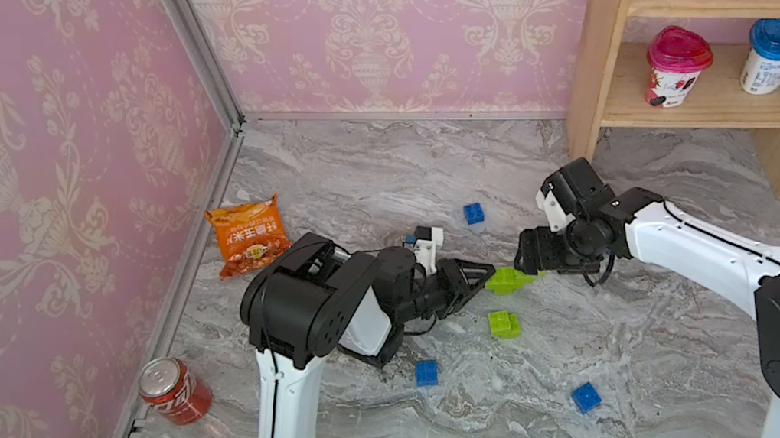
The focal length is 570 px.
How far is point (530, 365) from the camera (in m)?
0.888
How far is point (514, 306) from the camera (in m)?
0.953
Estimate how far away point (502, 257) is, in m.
1.012
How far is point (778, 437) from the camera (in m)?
0.590
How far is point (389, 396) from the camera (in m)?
0.861
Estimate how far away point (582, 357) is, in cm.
89.8
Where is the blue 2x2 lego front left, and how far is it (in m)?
(429, 374), 0.862 m
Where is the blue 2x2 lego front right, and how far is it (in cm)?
(585, 398), 83.8 cm
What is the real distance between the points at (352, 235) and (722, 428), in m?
0.675
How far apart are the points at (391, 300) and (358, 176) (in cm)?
38.8
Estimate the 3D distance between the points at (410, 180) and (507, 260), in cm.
25.7
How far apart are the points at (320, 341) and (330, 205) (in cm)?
56.5
